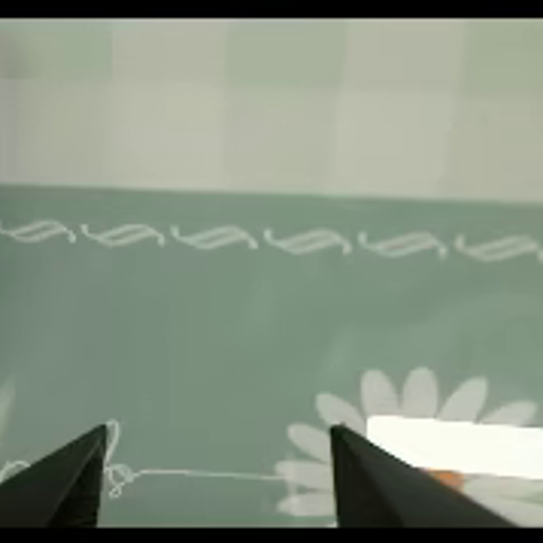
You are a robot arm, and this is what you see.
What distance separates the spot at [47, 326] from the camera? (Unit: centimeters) approximately 29.1 cm
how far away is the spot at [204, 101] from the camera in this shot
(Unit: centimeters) approximately 26.1 cm
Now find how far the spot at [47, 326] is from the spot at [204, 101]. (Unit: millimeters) approximately 116 mm
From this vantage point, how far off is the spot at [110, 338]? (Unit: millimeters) approximately 292 mm
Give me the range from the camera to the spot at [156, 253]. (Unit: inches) approximately 11.0 in
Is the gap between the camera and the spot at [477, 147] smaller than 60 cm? yes
